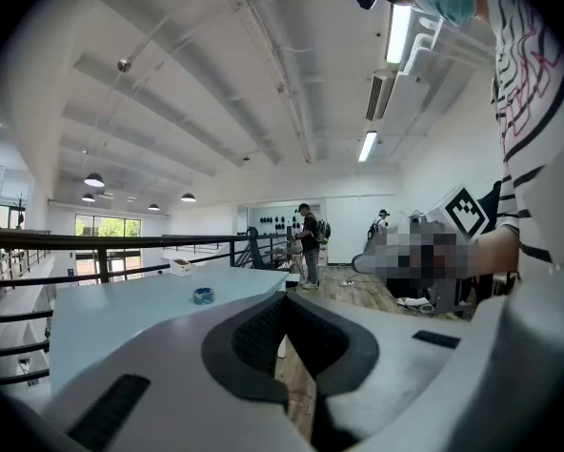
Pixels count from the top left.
Give a pixel on the tape, and its distance along the optical axis in feet.
column 204, row 296, 1.7 feet
